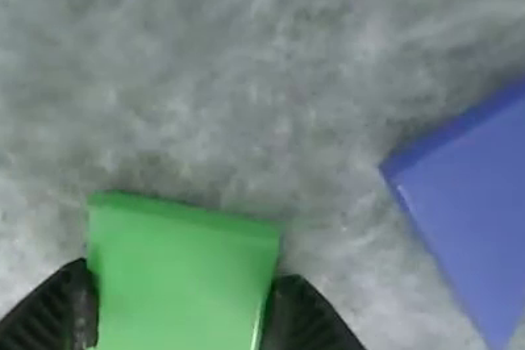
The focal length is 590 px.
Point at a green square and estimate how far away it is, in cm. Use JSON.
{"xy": [182, 292], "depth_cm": 11.3}
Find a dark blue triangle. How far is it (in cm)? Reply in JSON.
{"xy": [508, 183], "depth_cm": 10.5}
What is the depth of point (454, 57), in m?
0.10
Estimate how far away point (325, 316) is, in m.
0.10
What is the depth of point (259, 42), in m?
0.11
